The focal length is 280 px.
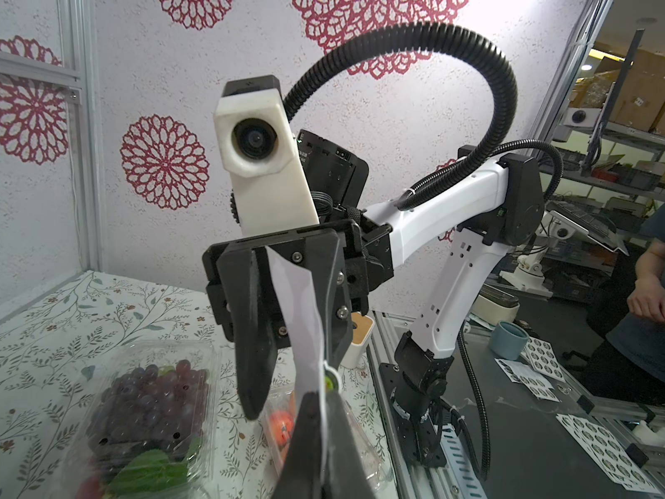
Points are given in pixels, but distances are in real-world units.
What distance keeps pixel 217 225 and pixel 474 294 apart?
1.974 feet

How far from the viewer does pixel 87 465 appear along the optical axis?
0.293 meters

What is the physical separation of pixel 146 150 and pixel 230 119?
2.231 feet

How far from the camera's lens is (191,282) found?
0.763 m

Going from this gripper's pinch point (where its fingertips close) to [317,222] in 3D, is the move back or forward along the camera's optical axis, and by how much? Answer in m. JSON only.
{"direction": "forward", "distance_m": 0.075}

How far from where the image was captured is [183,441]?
0.315 metres

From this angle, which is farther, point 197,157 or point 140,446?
point 197,157

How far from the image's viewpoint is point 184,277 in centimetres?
75.6

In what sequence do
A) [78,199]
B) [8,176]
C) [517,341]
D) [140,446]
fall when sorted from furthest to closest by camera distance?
[517,341] → [78,199] → [8,176] → [140,446]

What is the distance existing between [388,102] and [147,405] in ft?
2.224

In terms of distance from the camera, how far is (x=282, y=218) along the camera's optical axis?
16.3cm

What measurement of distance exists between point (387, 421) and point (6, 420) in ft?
1.803

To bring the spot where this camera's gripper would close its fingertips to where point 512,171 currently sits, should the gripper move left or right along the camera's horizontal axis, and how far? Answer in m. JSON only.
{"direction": "right", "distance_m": 0.216}

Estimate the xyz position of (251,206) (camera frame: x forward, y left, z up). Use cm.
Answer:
(15.8, 4.7, 2.3)

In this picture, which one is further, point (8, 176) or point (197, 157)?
point (197, 157)

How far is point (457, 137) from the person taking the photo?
2.187ft

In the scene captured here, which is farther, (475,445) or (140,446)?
(475,445)

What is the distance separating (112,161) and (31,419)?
51.7cm

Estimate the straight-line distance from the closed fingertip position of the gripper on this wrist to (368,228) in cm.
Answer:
17.6

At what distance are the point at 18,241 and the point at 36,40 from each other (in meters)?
0.352

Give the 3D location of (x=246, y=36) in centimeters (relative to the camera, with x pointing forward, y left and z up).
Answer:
(58.7, 18.5, 42.7)

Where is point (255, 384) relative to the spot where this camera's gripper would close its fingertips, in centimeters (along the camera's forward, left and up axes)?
(3.9, 3.5, -1.1)

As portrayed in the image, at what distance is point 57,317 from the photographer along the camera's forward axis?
0.527 metres

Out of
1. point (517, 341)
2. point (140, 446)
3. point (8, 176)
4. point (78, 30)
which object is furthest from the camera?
point (517, 341)

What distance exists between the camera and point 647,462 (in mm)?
565

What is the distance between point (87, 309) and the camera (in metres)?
0.562

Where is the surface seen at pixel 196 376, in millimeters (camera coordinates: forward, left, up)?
(415, 204, -177)
